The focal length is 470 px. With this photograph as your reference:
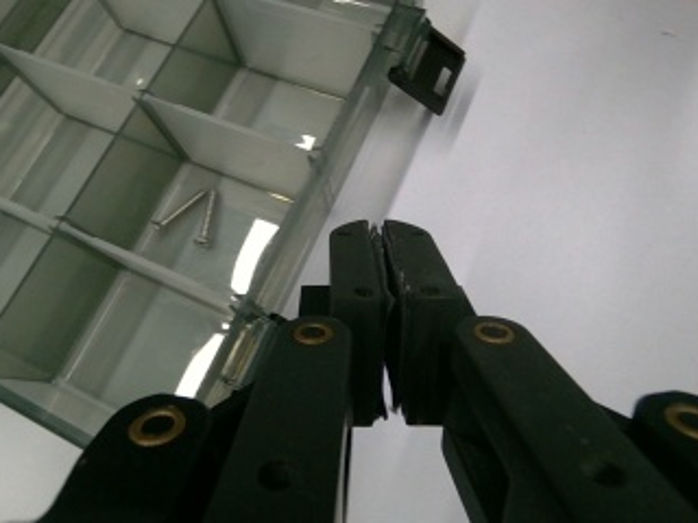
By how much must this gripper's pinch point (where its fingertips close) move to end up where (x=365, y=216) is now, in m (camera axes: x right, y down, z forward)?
(-0.003, -0.023, 0.063)

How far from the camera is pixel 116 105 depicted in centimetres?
16.5

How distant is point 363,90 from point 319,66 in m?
0.038

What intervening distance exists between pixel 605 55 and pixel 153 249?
0.194m

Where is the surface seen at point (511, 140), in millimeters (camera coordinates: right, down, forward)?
(62, -46, 182)

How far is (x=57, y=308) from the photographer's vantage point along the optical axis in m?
0.149

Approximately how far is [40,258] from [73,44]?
12.8 centimetres

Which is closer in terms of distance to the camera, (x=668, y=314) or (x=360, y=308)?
(x=360, y=308)

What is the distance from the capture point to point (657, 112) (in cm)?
18.1

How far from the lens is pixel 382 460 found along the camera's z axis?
0.492ft

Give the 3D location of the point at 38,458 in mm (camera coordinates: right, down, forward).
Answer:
(-106, 67, 158)

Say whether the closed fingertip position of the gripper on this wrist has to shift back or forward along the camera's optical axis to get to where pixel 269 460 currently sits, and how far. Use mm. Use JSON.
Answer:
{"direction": "back", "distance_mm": 67}

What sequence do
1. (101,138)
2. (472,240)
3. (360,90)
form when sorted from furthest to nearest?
(101,138)
(472,240)
(360,90)

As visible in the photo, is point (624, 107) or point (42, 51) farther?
point (42, 51)

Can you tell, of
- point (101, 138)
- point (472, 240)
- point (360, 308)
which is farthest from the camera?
point (101, 138)

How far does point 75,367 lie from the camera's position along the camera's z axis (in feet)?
0.540

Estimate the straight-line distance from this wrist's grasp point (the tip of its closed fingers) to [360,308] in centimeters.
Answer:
4.0

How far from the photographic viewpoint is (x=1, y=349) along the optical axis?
5.25 inches

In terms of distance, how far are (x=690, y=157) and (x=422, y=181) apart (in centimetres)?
9.9

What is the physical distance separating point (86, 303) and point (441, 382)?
5.40 inches

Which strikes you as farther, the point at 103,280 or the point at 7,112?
the point at 7,112

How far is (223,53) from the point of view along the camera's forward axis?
18.3 centimetres

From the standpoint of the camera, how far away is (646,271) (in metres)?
0.163

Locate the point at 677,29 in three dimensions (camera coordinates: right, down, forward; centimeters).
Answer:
(13.4, -9.5, 19.2)

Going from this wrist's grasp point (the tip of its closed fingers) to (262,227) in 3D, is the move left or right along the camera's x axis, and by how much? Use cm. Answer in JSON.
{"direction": "left", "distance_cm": 4.1}

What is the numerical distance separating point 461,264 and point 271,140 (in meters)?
0.078

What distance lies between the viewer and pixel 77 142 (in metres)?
0.194
